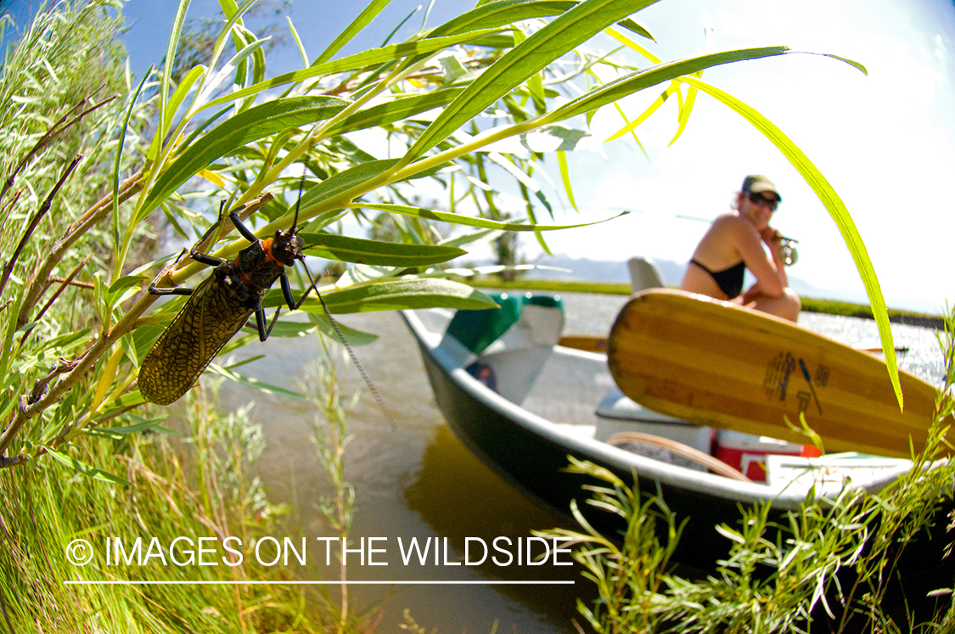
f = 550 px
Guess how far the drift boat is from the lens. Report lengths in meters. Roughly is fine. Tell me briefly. The camera is 2.5m from the drift boat.
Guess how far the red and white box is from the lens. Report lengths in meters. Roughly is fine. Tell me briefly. The camera is 2.3m from the red and white box.
